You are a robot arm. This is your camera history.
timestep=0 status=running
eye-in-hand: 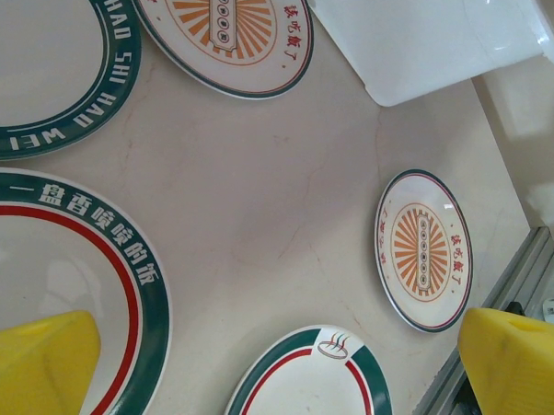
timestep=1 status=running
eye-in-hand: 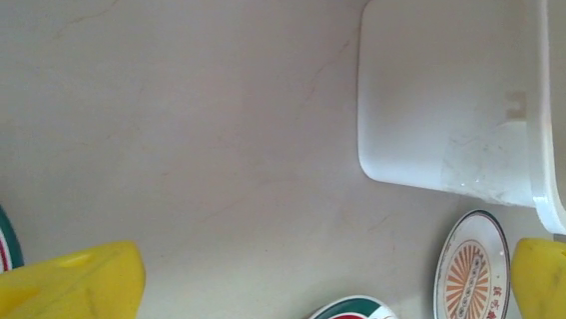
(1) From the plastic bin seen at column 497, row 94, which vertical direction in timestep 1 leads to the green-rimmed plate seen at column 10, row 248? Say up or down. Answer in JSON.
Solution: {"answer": "down"}
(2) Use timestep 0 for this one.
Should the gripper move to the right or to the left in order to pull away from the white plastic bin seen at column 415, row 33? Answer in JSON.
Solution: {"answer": "left"}
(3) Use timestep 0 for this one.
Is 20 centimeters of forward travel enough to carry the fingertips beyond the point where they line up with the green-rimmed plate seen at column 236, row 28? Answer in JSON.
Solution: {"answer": false}
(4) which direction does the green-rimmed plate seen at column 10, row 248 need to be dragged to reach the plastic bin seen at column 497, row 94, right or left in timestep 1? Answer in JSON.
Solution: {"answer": "right"}
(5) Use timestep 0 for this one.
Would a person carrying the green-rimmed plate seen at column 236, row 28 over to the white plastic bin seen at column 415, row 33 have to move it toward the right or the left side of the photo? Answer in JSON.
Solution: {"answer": "right"}
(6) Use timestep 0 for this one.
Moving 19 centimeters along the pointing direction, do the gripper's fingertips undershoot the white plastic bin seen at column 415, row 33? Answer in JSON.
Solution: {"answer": true}
